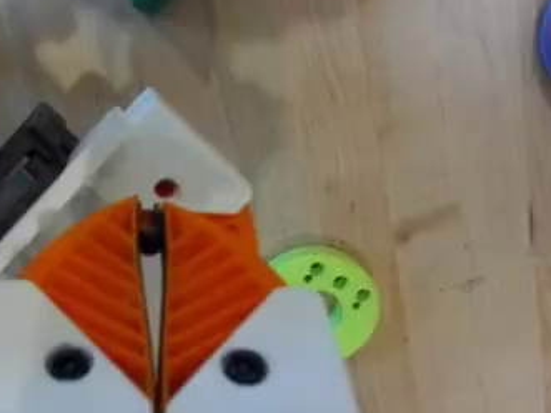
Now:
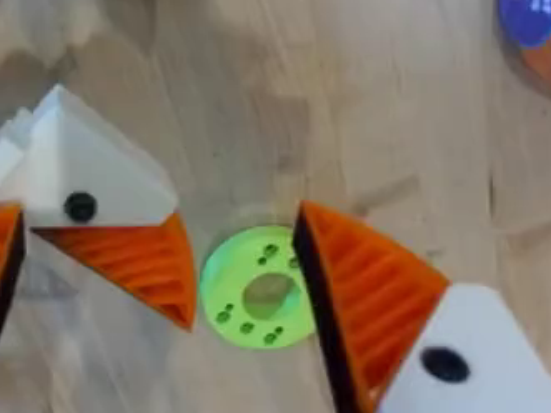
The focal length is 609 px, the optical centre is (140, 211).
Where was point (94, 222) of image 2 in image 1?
[178, 205]
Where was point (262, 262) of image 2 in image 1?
[308, 279]
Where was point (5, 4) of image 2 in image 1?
[83, 29]
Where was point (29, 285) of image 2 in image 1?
hidden
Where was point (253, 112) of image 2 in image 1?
[304, 136]
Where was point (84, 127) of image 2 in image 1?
[175, 117]
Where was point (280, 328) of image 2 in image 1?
hidden
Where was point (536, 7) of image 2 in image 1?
out of view
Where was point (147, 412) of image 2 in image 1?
out of view
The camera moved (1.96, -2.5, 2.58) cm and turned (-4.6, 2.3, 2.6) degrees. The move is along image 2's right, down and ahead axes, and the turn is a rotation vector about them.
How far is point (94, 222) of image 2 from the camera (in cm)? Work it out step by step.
In image 1: (178, 205)
Lens distortion: small
Without the rotation = (178, 205) rotated by (4.6, -2.3, -2.6) degrees = (152, 155)
Disparity in y = 155 - 222 = -67 px
Pixels from centre = 155 - 211 = -56 px
Depth = (focal length × move down - pixels from centre × move ahead) / disparity = (609 × (-2.5) - (-56) × 2.58) / (-67) = (-1522.5 - (-144.48)) / (-67) = -1378.02 / (-67) = 20.6 cm
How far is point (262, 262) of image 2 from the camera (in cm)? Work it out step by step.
In image 1: (308, 279)
Lens distortion: small
Without the rotation = (308, 279) rotated by (4.6, -2.3, -2.6) degrees = (283, 222)
Disparity in y = 222 - 262 = -40 px
Pixels from centre = 222 - 211 = 11 px
Depth = (focal length × move down - pixels from centre × move ahead) / disparity = (609 × (-2.5) - 11 × 2.58) / (-40) = (-1522.5 - 28.38) / (-40) = -1550.88 / (-40) = 38.8 cm
